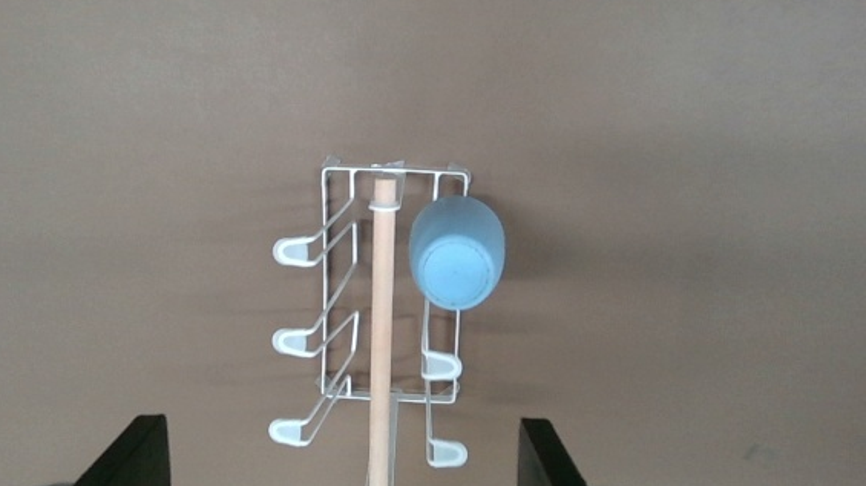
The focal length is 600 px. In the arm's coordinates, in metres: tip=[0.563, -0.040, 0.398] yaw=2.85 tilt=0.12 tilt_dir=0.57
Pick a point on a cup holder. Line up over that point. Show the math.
Cup holder: at (379, 361)
Where the gripper would land: (390, 264)
Error right in the image ≈ -0.008 m
Error up in the image ≈ -0.066 m
Image right, in the arm's axes = (cos(yaw), sin(yaw)) = (cos(2.85), sin(2.85)) = (-0.958, 0.287)
Image up, in the arm's axes = (-sin(yaw), cos(yaw)) = (-0.287, -0.958)
Move = error right × image right + error up × image up = -0.008 × (-0.958, 0.287) + (-0.066) × (-0.287, -0.958) = (0.027, 0.061) m
Target = tip + move = (0.563, -0.040) + (0.027, 0.061) = (0.590, 0.021) m
Distance to move = √(0.027² + 0.061²) = 0.067 m
Lined up before moving (within 0.02 m)? 0.067 ≥ 0.02, so no
